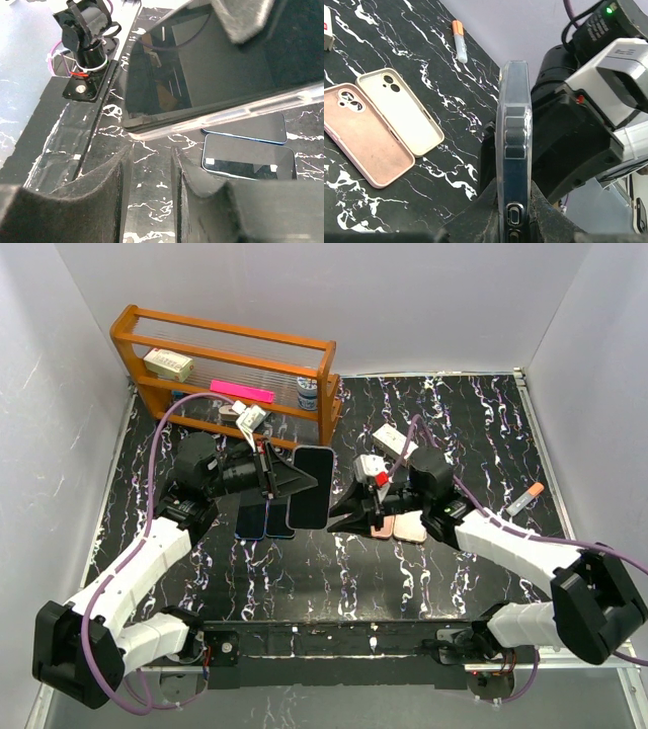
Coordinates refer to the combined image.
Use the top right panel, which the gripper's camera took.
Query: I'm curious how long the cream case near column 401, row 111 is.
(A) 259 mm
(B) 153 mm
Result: B
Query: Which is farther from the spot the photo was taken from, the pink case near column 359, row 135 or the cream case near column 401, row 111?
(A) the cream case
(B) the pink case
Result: A
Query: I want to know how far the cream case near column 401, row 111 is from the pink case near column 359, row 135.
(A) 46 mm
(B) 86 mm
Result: B
